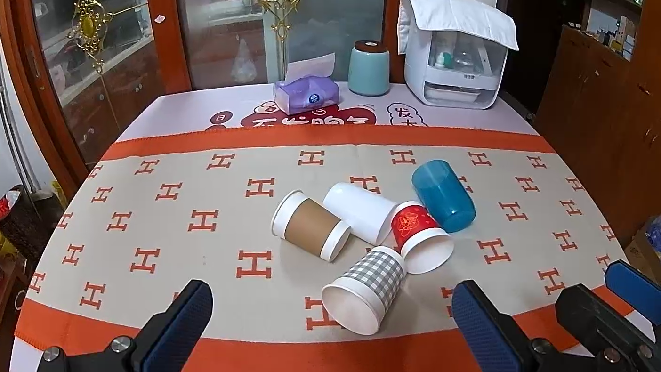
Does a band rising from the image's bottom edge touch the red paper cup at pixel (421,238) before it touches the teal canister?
yes
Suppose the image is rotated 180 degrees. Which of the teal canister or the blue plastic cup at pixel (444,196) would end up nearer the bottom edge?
the teal canister
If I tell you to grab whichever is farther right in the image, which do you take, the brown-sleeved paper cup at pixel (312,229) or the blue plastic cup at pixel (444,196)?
the blue plastic cup
